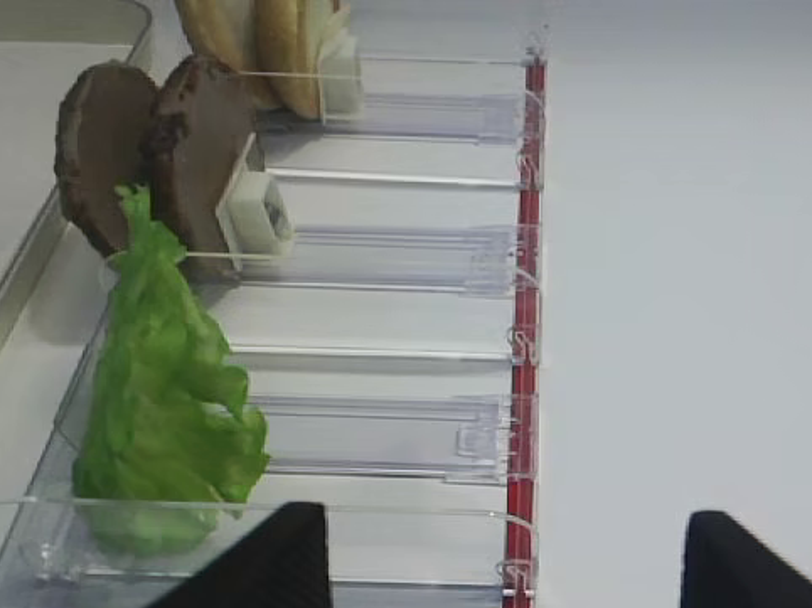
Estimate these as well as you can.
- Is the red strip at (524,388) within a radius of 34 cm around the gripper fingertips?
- Yes.
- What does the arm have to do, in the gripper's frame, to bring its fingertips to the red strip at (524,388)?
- 0.5 cm right, 6.4 cm down and 21.9 cm forward.
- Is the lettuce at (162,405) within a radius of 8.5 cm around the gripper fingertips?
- No.
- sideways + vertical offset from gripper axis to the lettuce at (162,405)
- 11.6 cm left and 4.0 cm down.
